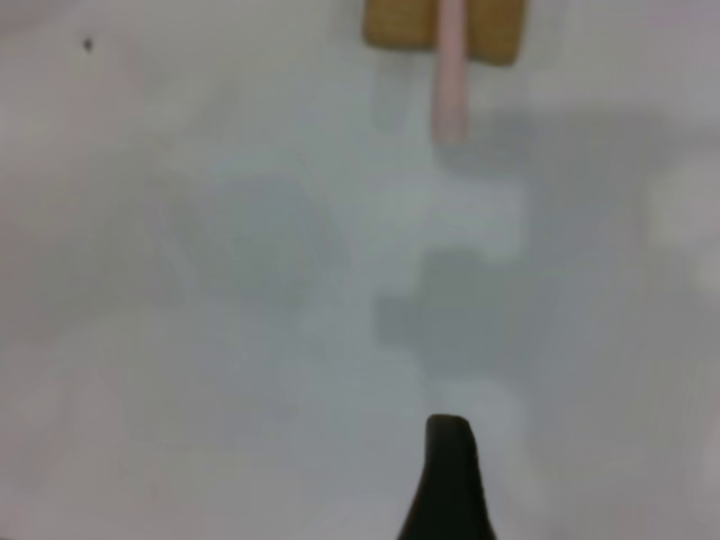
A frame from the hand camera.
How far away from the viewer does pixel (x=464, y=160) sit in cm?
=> Around 24.8 cm.
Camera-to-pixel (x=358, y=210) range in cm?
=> 24.9 cm.
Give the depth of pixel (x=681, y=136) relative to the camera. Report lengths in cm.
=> It's 23.6 cm away.
